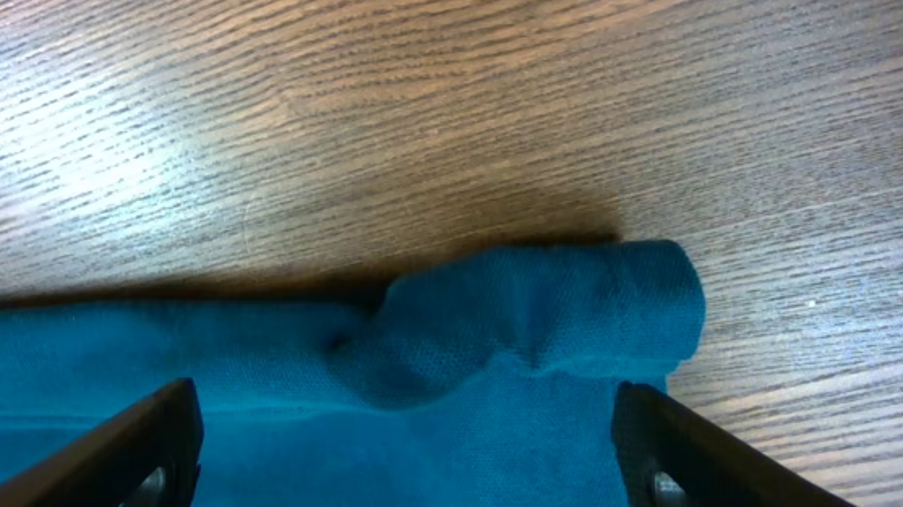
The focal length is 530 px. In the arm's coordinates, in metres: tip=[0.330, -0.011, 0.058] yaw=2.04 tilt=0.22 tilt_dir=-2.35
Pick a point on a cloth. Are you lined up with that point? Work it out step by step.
Cloth: pixel (475, 402)
Going straight down, the gripper lands at: (430, 312)
Gap right in the image ≈ 0.014 m
Gap up in the image ≈ -0.037 m
Image right, in the arm's axes = (cos(yaw), sin(yaw)) = (cos(2.04), sin(2.04)) = (-0.452, 0.892)
Image up, in the arm's axes = (-sin(yaw), cos(yaw)) = (-0.892, -0.452)
Move = gap right × image right + gap up × image up = 0.014 × (-0.452, 0.892) + (-0.037) × (-0.892, -0.452) = (0.027, 0.029) m
Target = tip + move = (0.330, -0.011) + (0.027, 0.029) = (0.357, 0.018) m
Length of the move = √(0.027² + 0.029²) = 0.040 m
Lined up (within 0.02 m)? 0.040 ≥ 0.02, so no
